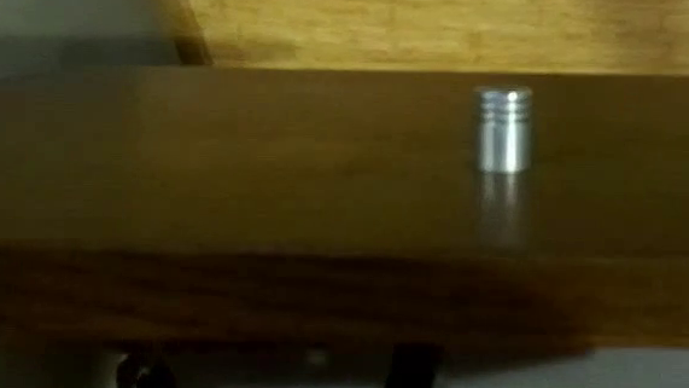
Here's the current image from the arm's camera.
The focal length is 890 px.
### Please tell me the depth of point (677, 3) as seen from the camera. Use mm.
About 1021 mm

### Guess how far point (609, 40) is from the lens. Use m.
About 1.049 m

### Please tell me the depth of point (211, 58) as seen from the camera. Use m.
About 1.145 m

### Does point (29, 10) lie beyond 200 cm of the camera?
Nope

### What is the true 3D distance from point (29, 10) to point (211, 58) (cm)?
About 20.2 cm

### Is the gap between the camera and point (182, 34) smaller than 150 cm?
Yep

